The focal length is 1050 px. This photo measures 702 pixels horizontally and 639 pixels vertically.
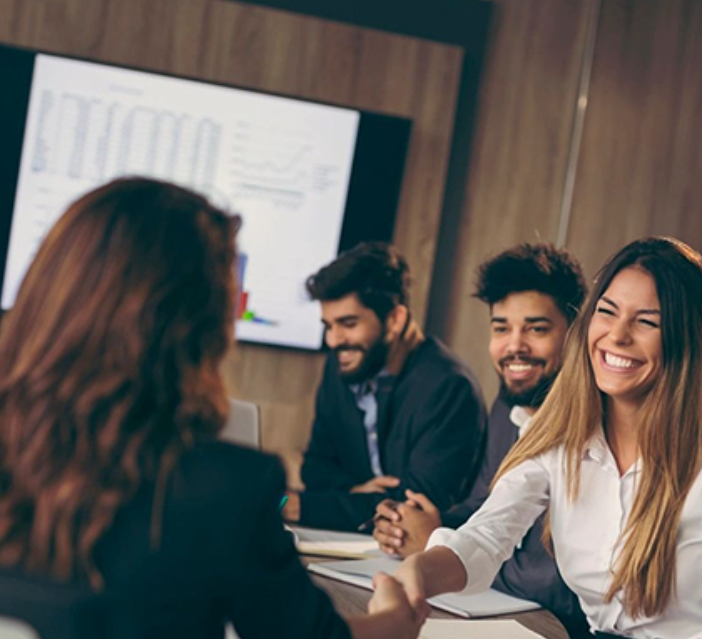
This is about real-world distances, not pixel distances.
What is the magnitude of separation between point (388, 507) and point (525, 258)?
1.81 ft

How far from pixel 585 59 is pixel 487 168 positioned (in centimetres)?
35

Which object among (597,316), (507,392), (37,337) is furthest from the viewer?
(507,392)

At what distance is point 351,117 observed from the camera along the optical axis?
207 centimetres

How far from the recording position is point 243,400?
1.71 m

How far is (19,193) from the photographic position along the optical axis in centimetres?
168

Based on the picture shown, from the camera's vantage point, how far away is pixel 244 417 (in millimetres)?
1618

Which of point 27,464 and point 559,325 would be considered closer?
point 27,464

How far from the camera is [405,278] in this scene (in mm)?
2213

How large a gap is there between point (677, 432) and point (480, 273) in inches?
23.8

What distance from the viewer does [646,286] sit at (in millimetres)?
1644

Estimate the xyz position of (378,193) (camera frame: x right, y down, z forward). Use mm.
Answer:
(56, -254, 2117)

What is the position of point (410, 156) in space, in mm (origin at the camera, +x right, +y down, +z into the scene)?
(126, -345, 2223)

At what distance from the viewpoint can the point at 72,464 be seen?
1.20 m

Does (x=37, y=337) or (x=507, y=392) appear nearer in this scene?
(x=37, y=337)

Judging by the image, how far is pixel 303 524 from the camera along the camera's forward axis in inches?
77.7

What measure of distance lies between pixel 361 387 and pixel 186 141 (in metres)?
0.67

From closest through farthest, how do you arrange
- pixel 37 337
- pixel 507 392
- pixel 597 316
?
pixel 37 337, pixel 597 316, pixel 507 392

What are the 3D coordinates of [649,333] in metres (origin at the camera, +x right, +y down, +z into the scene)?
(0.47, 0.02, 1.64)

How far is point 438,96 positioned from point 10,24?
100 centimetres

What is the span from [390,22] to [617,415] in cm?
118

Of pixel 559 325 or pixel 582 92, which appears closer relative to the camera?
pixel 559 325

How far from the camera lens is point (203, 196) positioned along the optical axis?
48.9 inches
